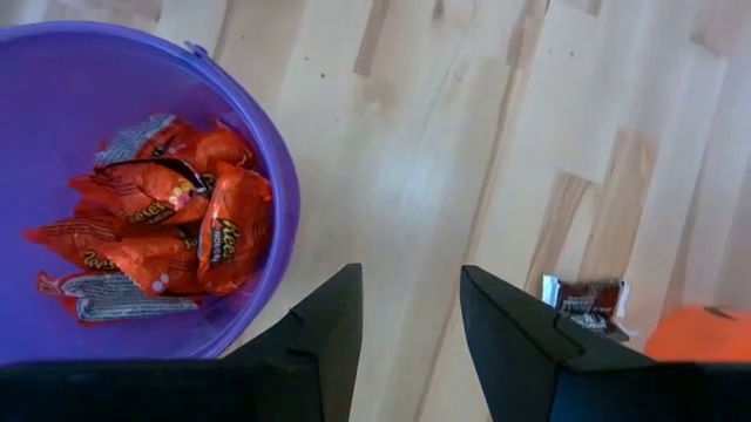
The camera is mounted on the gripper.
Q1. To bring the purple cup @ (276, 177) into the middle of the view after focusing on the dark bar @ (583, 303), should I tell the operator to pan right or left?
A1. Left

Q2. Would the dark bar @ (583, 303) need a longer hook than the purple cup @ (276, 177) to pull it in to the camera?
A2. Yes

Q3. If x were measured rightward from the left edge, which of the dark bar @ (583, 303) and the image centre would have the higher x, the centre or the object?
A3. The object

